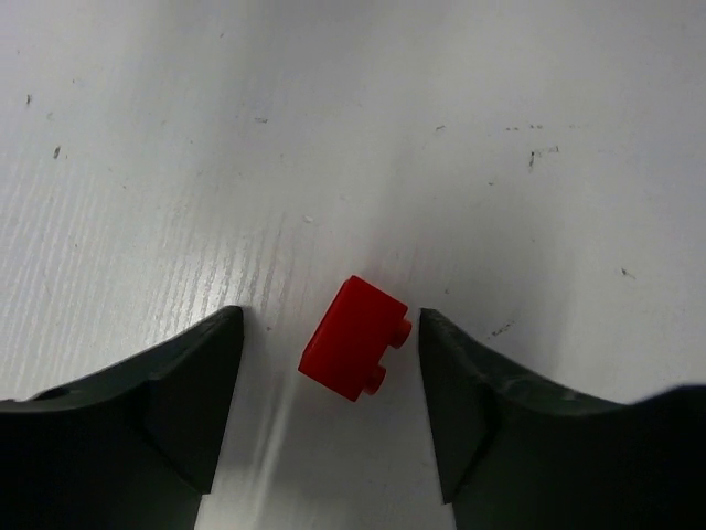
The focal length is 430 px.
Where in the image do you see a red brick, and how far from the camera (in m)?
[355,353], 0.123 m

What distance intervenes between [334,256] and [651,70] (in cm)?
14.4

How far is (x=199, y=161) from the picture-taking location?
154 millimetres

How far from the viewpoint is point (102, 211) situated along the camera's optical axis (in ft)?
0.49

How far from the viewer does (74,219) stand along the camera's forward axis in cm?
15.0

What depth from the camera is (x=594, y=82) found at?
6.53 inches

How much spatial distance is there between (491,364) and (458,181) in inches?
3.37

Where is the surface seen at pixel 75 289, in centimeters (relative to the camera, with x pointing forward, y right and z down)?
(14.8, -9.3, 0.7)

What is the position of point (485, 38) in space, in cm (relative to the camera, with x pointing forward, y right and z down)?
(16.4, 5.4, -8.8)

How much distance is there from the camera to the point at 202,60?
15.7 centimetres

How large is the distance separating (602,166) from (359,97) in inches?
3.79

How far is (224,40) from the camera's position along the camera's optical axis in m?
0.16

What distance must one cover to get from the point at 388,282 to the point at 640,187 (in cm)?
10.4

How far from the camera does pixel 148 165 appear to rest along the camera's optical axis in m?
0.15

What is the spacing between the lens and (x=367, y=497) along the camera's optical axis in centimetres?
15.0
